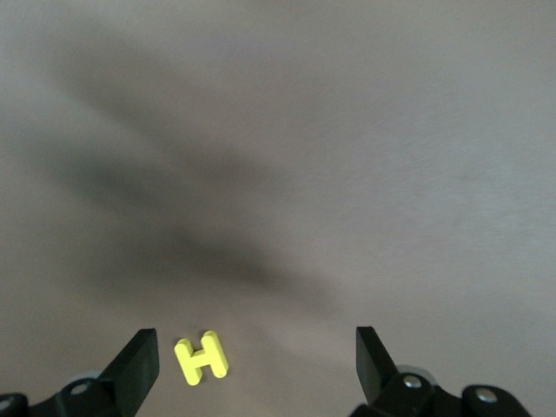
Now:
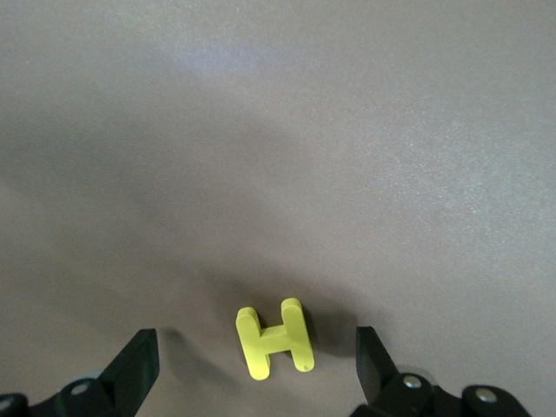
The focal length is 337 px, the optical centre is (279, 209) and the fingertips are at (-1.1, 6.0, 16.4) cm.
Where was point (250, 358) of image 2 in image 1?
[186, 371]
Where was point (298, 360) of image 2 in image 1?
[216, 370]
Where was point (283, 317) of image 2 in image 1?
[204, 344]
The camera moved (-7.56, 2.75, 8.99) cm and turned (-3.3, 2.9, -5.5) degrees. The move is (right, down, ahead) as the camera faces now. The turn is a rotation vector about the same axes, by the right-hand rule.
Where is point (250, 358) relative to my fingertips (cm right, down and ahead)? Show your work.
Match in image 1: (186, 371)
Lens distortion: small
Corrected for the turn = (186, 371) rotated by (3.3, -2.9, 5.5) degrees = (156, 340)
Disparity in x = 156 - 250 = -94 px
Pixels from centre = 156 - 279 = -123 px
Depth = (focal length * move right - pixels from centre * move ahead) / disparity = (337 * (-7.56) - (-123) * 8.99) / (-94) = (-2547.72 - (-1105.77)) / (-94) = -1441.95 / (-94) = 15.3 cm
Right of the camera = (x - centre x) * depth / focal length = (250 - 279) * 15.3 / 337 = -1.3 cm
Down from the camera = (y - centre y) * depth / focal length = (358 - 209) * 15.3 / 337 = 6.8 cm
From the fingertips = (right, down, depth) - fingertips = (-1.3, 6.8, 15.3) - (-1.1, 6.0, 16.4) = (-0.2, 0.8, -1.1) cm
Between the fingers? yes
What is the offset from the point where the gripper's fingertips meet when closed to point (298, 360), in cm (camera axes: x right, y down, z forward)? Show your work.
Match in image 1: (216, 370)
Lens distortion: small
Corrected for the turn = (216, 370) rotated by (3.3, -2.9, 5.5) degrees = (186, 341)
Disparity in x = 186 - 298 = -112 px
Pixels from centre = 186 - 279 = -93 px
Depth = (focal length * move right - pixels from centre * move ahead) / disparity = (337 * (-7.56) - (-93) * 8.99) / (-112) = (-2547.72 - (-836.07)) / (-112) = -1711.65 / (-112) = 15.3 cm
Right of the camera = (x - centre x) * depth / focal length = (298 - 279) * 15.3 / 337 = 0.9 cm
Down from the camera = (y - centre y) * depth / focal length = (360 - 209) * 15.3 / 337 = 6.9 cm
From the fingertips = (right, down, depth) - fingertips = (0.9, 6.9, 15.3) - (-1.1, 6.0, 16.4) = (2.0, 0.9, -1.1) cm
Between the fingers? yes
